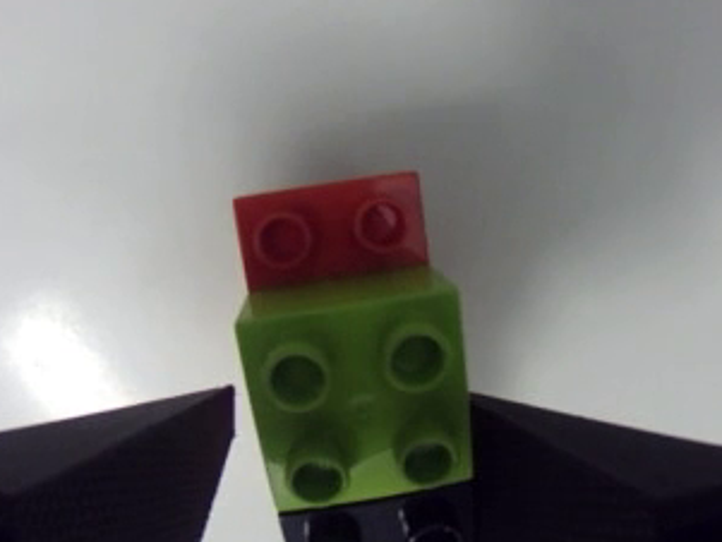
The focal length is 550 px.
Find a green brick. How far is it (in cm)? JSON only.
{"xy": [349, 341], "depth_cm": 8.8}
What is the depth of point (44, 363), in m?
0.146
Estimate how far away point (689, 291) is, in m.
0.163
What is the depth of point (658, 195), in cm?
15.6
